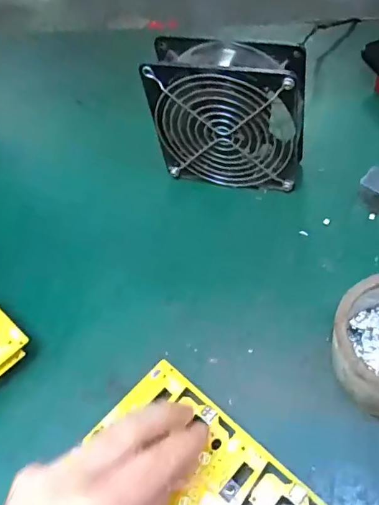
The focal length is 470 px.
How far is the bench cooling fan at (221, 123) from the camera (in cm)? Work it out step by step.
Opposite edges: (138, 72), (305, 72)
Real span: about 13.9 cm
Span in pixels = 305 - 138 = 167 px
Distance from the camera = focal length * real span / span in pixels = 470 * 13.9 / 167 = 39.1 cm
